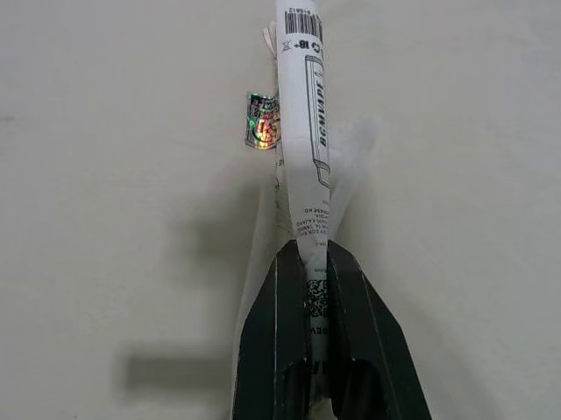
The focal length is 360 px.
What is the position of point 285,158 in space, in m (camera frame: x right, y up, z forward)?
(0.001, 0.013, 0.101)

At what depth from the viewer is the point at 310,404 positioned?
7.7cm

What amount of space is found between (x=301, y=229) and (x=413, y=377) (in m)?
0.041

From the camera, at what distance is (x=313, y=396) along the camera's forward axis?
0.253 feet

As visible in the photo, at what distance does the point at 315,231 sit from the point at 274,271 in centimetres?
1.6

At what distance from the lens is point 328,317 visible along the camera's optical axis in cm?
7.8

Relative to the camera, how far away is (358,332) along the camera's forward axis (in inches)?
2.65

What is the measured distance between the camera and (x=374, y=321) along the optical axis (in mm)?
69

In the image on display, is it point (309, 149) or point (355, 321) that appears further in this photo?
point (309, 149)

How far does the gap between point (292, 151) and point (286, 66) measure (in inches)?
1.09

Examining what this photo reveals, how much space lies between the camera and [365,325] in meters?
0.068

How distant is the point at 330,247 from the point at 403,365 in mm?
34

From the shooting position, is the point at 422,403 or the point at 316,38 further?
the point at 316,38

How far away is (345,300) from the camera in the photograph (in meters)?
0.073

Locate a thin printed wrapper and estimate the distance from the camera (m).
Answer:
(302, 114), 0.102 m

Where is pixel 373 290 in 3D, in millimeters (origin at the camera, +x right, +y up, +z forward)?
(20, -18, 75)

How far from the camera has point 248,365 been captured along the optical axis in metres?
0.062
